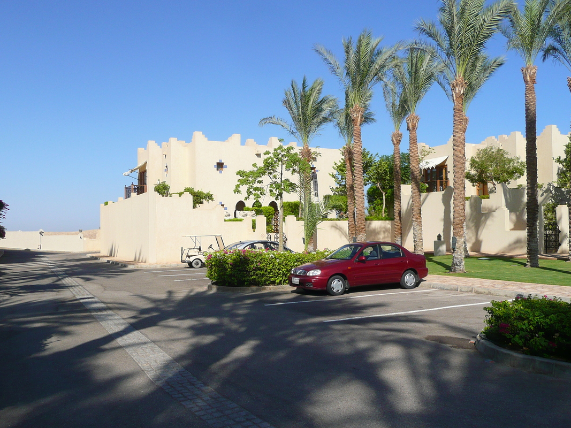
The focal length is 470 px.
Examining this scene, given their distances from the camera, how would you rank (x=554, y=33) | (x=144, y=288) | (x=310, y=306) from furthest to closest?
(x=554, y=33) > (x=144, y=288) > (x=310, y=306)

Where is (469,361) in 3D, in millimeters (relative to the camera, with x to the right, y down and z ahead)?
(2545, 2039, 6613)

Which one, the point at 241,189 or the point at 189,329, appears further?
the point at 241,189

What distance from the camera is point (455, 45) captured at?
17974 millimetres

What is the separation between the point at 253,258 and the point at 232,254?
2.49 ft

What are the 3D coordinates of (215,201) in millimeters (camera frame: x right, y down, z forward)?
(-6776, -1165, 45611)

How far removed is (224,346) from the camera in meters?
7.54

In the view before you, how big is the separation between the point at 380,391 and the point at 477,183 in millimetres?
38975

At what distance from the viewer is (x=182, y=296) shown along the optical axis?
45.7 feet

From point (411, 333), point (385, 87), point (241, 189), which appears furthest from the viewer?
point (241, 189)

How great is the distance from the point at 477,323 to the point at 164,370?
6.03m

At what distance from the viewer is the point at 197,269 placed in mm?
22864

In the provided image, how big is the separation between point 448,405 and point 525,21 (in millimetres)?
18676

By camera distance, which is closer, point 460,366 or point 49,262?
point 460,366

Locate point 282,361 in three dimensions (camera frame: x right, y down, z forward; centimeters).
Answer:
(-4, 207, 666)

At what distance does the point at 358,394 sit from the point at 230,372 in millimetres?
1774

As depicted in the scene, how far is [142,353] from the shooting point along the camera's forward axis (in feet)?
23.6

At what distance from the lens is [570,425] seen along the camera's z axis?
4.44m

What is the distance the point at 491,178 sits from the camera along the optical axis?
3932 centimetres

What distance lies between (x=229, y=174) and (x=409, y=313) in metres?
38.3

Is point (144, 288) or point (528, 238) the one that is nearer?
point (144, 288)

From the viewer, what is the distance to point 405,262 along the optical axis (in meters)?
14.6

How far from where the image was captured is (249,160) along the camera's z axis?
48.5 metres
